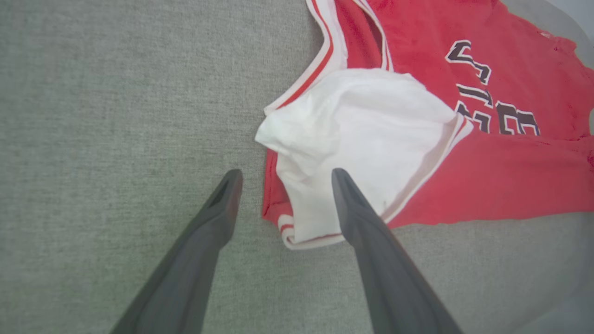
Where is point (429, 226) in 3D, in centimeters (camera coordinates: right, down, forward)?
(10.5, 5.4, 17.5)

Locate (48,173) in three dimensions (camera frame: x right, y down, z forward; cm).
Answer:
(-11.9, 0.8, 10.5)

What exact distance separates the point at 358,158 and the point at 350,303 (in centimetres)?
9.6

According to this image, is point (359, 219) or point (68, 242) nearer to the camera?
point (359, 219)

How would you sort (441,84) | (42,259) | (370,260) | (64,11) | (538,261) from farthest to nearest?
(538,261), (441,84), (64,11), (42,259), (370,260)

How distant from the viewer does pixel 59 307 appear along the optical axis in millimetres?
97

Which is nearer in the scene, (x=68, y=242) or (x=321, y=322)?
(x=68, y=242)

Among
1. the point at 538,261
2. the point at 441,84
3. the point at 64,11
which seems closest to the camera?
the point at 64,11

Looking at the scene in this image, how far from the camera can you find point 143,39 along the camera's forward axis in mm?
131

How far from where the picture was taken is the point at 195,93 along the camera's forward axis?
0.133 metres

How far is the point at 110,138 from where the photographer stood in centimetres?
11.6

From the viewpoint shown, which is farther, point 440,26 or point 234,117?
point 440,26

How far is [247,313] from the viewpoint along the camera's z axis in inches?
4.90

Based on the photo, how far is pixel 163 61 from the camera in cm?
13.1

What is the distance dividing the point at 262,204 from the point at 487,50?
26.9cm

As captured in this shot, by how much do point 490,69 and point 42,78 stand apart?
0.347m

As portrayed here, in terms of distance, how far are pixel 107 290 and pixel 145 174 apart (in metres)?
0.058

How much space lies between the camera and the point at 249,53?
0.488ft

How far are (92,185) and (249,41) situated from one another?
122mm

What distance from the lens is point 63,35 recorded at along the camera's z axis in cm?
11.9

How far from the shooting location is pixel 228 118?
13.6cm

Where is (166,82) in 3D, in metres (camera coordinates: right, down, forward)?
(-0.073, -0.042, 0.129)

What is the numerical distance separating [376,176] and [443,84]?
113 millimetres
